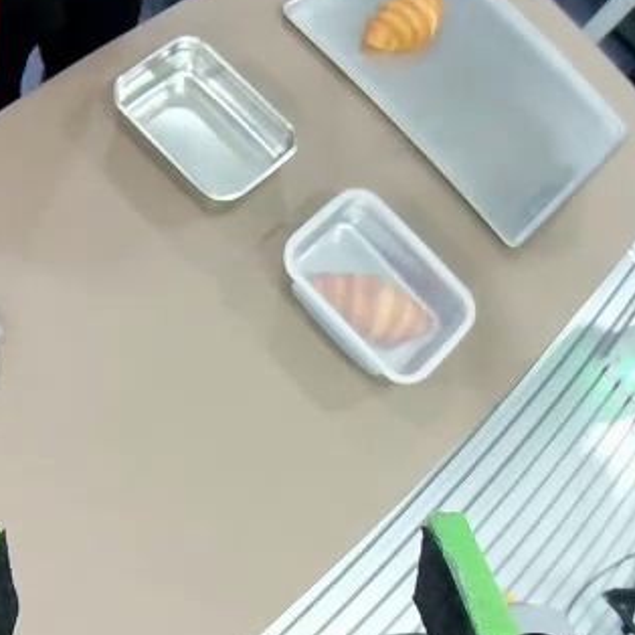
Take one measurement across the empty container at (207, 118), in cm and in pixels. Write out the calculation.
Actual size ≈ 18.5 cm
Edges: (144, 59), (263, 178)
Apparent size = sqrt((263 - 144)^2 + (178 - 59)^2) = 168 px
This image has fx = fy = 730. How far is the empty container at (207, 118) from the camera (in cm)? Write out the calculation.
Depth = focal length * actual size / apparent size = 730 * 18.5 / 168 = 80.4 cm
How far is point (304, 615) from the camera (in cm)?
81.9
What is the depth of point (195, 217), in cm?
76.7
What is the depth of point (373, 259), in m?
0.780
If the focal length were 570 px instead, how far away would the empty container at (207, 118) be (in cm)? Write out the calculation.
Depth = focal length * actual size / apparent size = 570 * 18.5 / 168 = 62.8 cm
